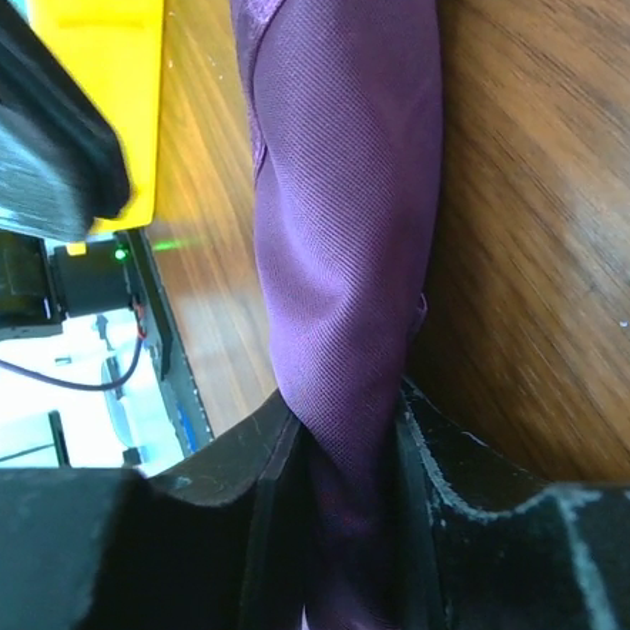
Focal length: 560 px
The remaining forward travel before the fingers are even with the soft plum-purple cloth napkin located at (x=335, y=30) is 1.3 centimeters.
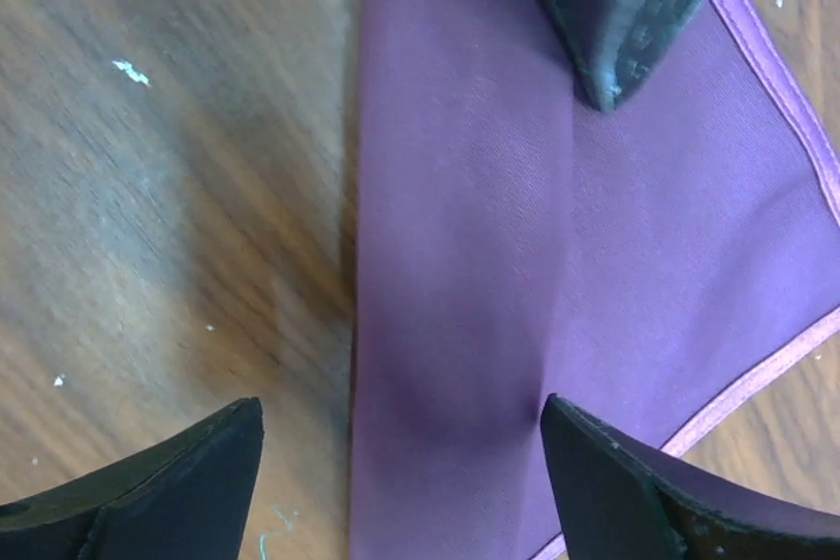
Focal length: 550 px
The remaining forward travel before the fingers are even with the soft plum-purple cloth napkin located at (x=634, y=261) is 4.7 centimeters.
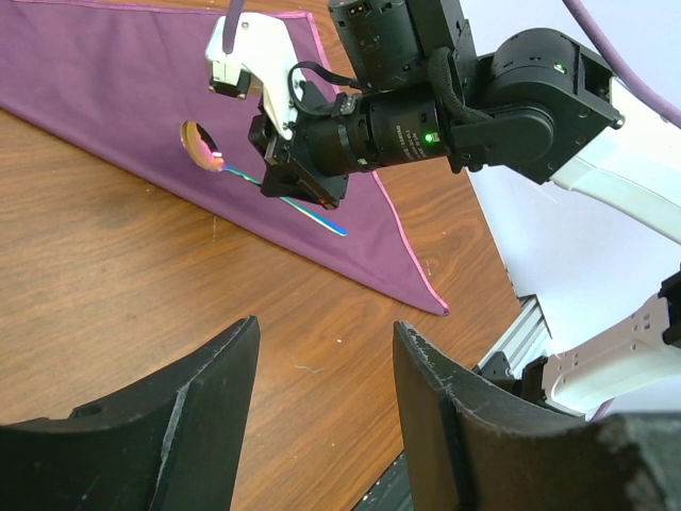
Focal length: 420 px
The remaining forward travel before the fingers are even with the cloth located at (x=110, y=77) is 29.4 centimeters.
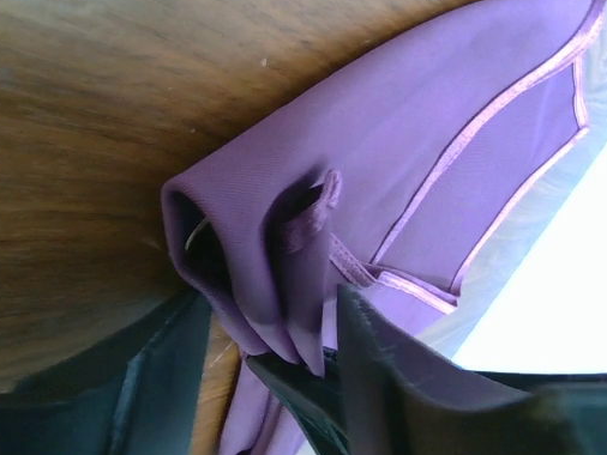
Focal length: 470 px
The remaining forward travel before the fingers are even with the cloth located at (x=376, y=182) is 4.9 centimeters.
